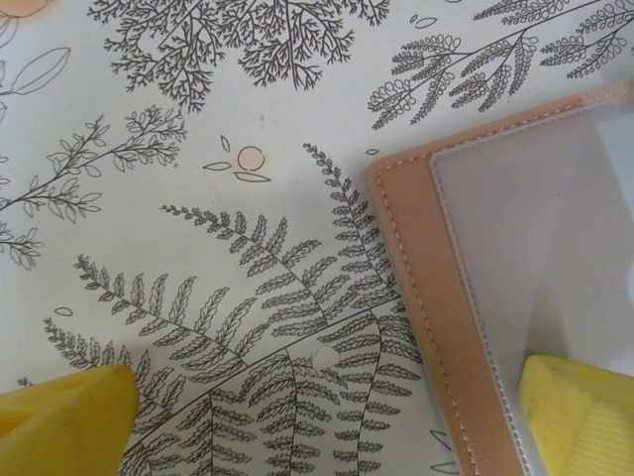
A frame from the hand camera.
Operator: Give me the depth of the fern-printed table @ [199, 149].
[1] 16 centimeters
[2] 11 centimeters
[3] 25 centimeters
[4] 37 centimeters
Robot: 2
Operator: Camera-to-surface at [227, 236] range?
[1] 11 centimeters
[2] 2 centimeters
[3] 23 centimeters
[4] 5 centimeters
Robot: 1
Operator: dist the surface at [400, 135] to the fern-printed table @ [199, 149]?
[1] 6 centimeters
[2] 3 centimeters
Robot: 1
